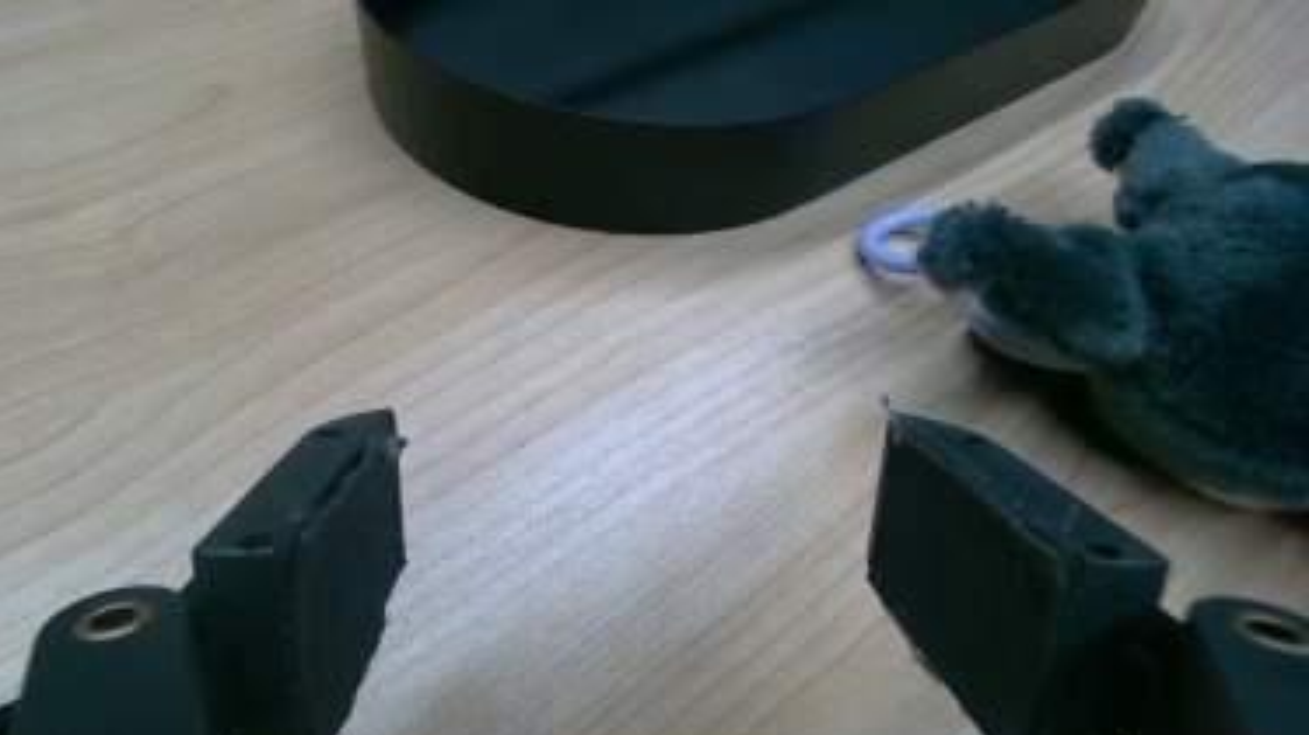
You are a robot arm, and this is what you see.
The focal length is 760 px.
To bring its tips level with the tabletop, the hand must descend 2.9 cm.
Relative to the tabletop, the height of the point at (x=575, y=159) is 2.0 cm.
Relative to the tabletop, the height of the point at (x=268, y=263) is 0.0 cm.
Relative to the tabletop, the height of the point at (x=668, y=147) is 2.4 cm.
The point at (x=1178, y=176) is 3.2 cm above the tabletop.
